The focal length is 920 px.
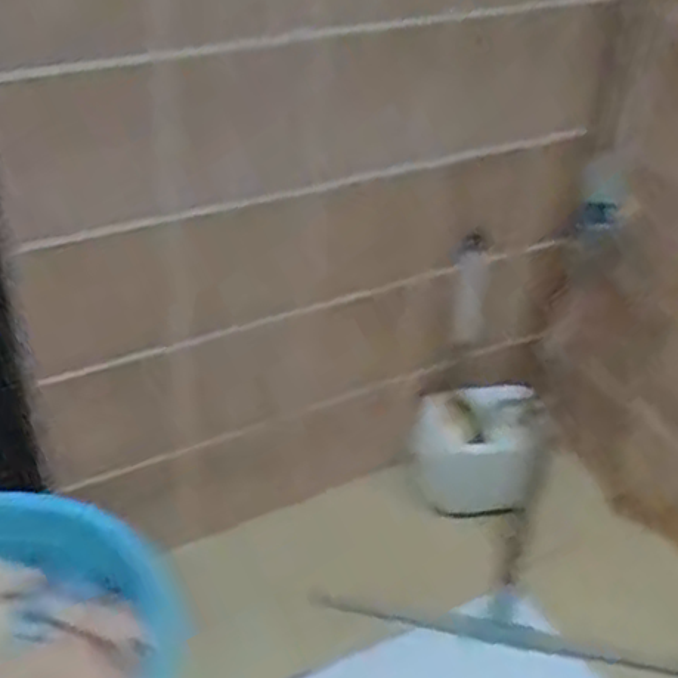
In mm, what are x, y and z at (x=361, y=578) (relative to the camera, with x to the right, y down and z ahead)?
(35, 383, 1462)

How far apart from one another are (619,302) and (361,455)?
0.390 m

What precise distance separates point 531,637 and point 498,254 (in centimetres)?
46.1

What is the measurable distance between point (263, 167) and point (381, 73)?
16.6 centimetres

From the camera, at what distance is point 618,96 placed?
3.421ft

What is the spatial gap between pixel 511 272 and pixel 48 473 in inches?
23.86

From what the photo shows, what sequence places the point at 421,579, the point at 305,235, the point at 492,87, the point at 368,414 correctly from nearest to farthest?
1. the point at 305,235
2. the point at 492,87
3. the point at 368,414
4. the point at 421,579

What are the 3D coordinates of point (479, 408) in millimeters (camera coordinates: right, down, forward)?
(192, 95, 1256)

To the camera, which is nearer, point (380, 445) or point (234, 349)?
point (234, 349)

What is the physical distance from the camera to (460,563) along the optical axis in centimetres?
146.2

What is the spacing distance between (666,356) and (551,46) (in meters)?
0.385

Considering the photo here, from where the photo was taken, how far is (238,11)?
2.698ft

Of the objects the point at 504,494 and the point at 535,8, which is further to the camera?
the point at 504,494

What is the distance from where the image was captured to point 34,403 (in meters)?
0.940

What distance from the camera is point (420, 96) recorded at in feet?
3.424

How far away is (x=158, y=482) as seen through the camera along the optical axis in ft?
3.563

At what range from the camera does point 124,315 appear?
2.935 feet

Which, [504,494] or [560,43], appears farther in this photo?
[504,494]

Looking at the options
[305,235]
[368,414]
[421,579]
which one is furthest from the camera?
[421,579]

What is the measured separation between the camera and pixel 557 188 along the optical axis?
1124 mm

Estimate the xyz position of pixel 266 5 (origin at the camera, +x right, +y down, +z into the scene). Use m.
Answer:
(-0.065, -0.298, 0.832)

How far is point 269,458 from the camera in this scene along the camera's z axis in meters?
1.146

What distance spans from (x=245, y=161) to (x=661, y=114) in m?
0.467
